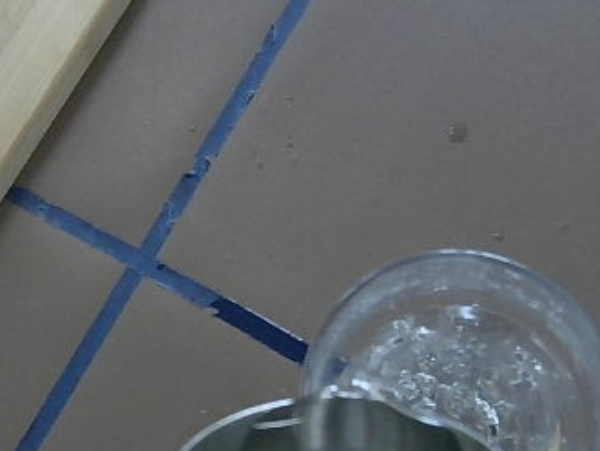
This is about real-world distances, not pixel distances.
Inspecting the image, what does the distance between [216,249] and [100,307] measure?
0.208 feet

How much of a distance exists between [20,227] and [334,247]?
16.1 cm

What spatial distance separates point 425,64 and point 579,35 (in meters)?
0.070

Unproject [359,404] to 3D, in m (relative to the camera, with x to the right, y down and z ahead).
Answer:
(0.015, 0.045, 0.208)

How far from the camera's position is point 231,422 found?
7.85 inches

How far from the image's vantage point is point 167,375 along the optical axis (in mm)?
387

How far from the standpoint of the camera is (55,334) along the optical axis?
1.322ft

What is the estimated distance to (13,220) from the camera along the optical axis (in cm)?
42.6

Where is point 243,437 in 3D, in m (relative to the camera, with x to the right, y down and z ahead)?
(-0.014, 0.051, 0.199)

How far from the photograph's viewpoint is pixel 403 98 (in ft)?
1.340

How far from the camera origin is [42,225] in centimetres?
42.2

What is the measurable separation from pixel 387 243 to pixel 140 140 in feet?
0.446

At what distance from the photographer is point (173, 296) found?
1.307ft

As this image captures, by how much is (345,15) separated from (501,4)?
0.243ft

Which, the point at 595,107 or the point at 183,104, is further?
the point at 183,104

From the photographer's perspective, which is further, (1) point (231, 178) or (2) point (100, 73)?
(2) point (100, 73)

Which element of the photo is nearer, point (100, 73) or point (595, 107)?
point (595, 107)

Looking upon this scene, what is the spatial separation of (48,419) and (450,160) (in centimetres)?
22.5

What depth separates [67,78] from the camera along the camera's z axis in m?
0.435

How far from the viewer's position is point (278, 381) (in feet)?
1.237

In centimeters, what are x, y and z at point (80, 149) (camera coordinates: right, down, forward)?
(-11.2, -3.9, 43.1)
